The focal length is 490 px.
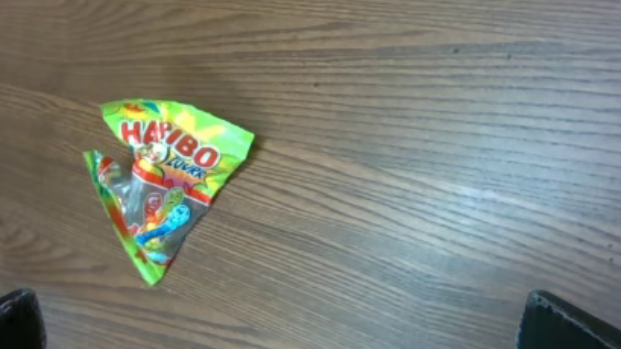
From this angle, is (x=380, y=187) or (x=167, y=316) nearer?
(x=380, y=187)

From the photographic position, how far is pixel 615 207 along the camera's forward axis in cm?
35.5

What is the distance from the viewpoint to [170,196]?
1.489 feet

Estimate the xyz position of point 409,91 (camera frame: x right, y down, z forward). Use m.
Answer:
(0.082, -0.070, 0.413)

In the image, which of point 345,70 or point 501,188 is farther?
point 345,70

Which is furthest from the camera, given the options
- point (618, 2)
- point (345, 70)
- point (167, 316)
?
point (167, 316)

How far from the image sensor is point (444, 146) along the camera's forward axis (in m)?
0.40

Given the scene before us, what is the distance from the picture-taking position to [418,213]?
402 millimetres

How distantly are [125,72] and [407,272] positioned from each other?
36.4 centimetres

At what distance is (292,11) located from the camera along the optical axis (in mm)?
460

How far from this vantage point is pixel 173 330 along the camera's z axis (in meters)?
0.47

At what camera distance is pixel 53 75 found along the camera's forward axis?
571 millimetres

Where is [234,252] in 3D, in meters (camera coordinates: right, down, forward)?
(-0.071, 0.071, 0.458)

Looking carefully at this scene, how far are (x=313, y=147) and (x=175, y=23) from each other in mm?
215

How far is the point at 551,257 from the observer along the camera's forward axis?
14.42 inches

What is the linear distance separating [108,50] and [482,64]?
40.1 cm

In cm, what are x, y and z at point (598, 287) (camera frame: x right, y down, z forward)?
(19.6, 7.6, 35.4)

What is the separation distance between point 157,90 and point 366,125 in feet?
0.77

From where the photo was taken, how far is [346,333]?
0.41 meters

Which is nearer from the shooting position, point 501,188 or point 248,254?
point 501,188

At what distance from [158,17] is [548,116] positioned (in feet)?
1.30

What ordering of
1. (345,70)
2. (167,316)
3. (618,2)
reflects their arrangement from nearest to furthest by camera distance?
(618,2) < (345,70) < (167,316)

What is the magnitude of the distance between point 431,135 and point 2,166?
0.52 meters
